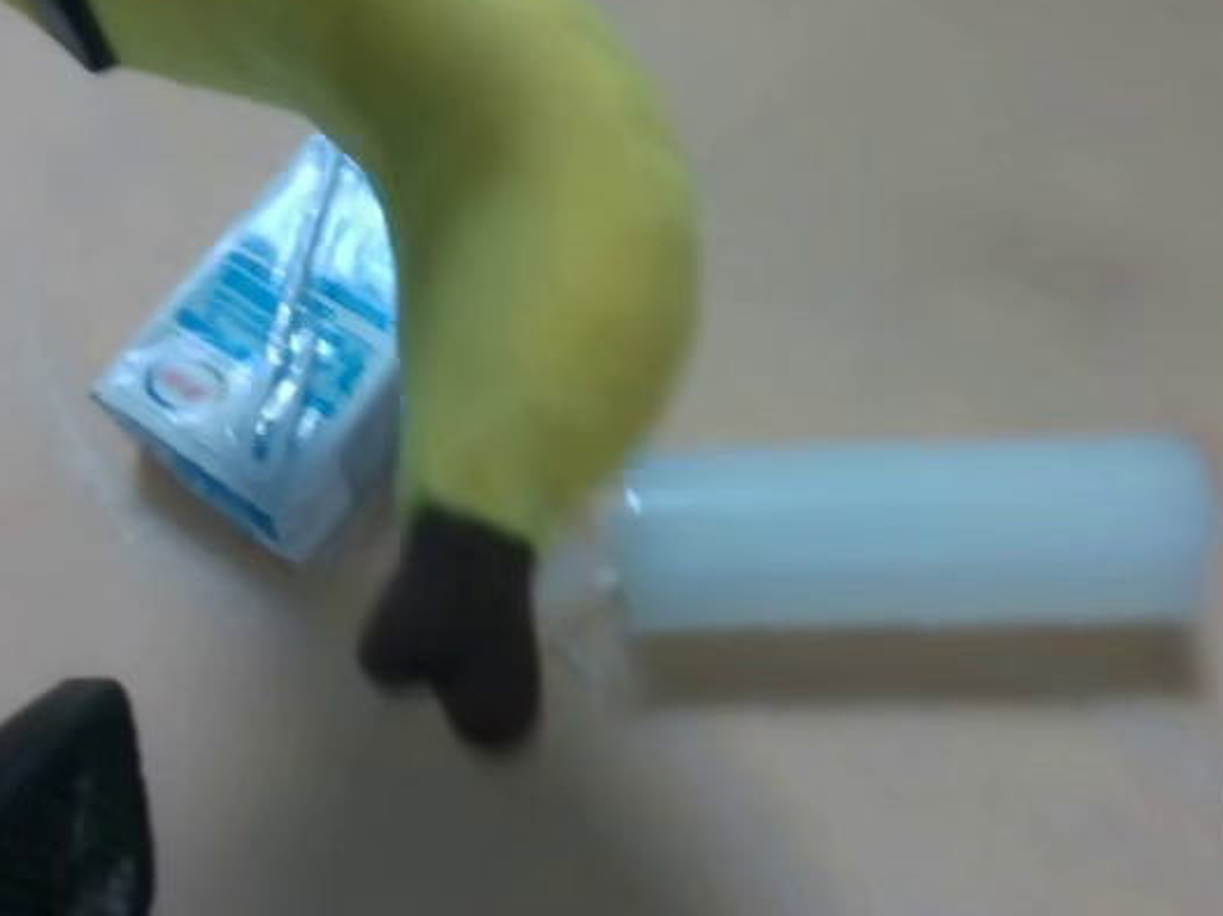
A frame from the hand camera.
To grasp the cylinder located at (1084, 531), the gripper must open about 4.7 centimeters.
A ruler laid along the cylinder located at (1084, 531) would read about 15.4 centimeters.
The distance from the camera to the cylinder located at (1084, 531) is 35.6 centimeters.
